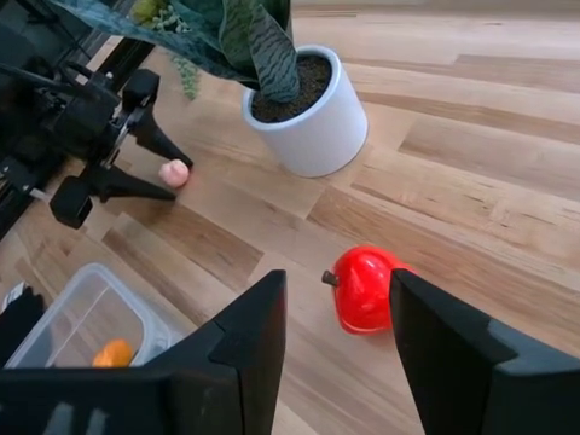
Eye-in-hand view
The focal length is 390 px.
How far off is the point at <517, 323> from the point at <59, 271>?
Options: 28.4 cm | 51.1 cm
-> 51.1 cm
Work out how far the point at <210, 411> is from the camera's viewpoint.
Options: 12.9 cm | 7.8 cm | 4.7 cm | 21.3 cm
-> 4.7 cm
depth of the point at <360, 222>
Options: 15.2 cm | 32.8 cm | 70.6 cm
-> 32.8 cm
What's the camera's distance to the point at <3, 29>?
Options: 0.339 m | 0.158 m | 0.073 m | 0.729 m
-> 0.339 m
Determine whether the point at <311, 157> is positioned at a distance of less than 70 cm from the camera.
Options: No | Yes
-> Yes
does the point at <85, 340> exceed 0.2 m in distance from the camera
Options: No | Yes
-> Yes
